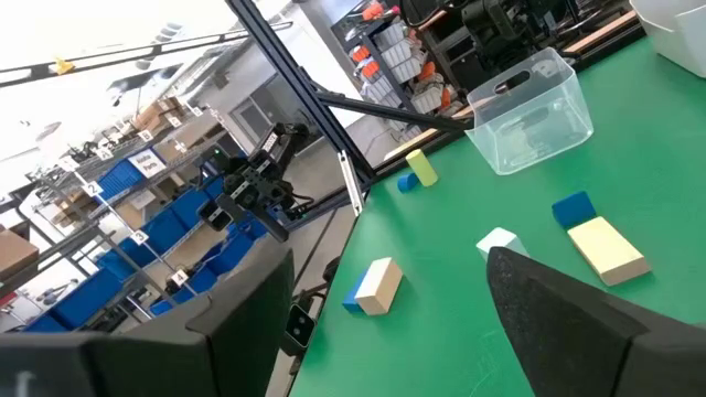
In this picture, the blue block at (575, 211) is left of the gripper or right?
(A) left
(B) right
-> B
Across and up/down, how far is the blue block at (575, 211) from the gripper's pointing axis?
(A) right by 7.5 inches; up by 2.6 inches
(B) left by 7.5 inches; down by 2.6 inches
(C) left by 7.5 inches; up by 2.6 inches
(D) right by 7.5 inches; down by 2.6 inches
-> D
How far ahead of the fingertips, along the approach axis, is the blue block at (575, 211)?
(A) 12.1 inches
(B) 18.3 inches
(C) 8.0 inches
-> C
